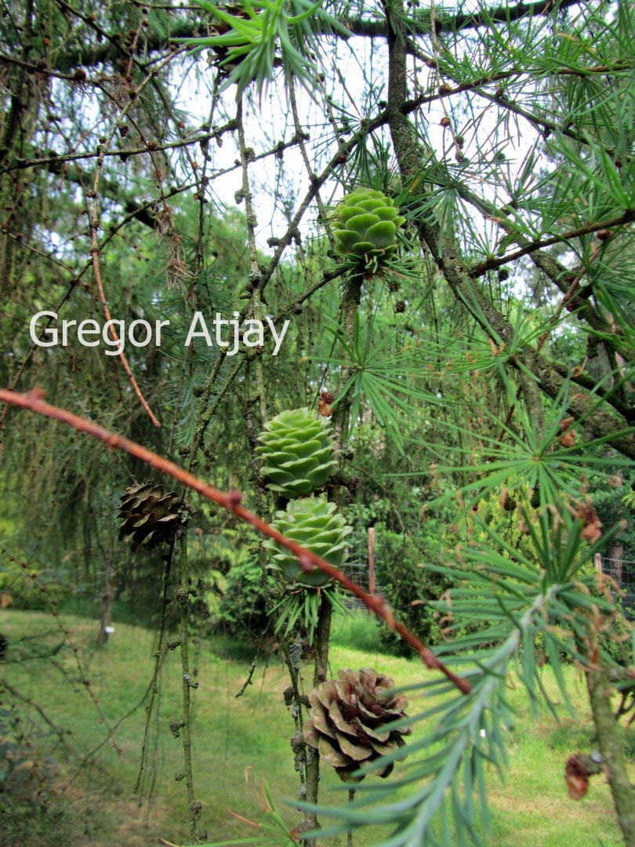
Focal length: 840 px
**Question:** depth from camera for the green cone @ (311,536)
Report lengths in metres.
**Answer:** 0.219 metres

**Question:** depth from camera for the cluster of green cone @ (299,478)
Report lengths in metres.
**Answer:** 0.234 metres

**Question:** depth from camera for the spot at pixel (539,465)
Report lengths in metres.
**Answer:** 0.199 metres

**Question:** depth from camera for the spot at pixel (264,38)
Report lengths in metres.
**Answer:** 0.186 metres

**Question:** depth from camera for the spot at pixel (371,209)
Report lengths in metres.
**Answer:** 0.266 metres

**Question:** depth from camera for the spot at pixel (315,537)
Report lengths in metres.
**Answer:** 0.218 metres

